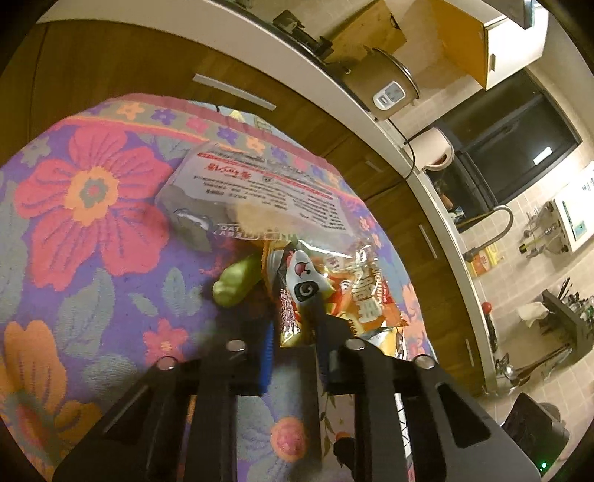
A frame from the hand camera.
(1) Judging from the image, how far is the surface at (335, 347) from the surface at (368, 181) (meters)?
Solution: 0.767 m
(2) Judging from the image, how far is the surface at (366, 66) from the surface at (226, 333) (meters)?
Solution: 0.928 m
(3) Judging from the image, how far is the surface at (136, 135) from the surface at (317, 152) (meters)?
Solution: 0.421 m
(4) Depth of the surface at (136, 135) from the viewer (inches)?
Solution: 5.7 in
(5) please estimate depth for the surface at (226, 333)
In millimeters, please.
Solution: 133 mm
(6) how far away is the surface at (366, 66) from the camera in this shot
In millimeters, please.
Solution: 626 mm
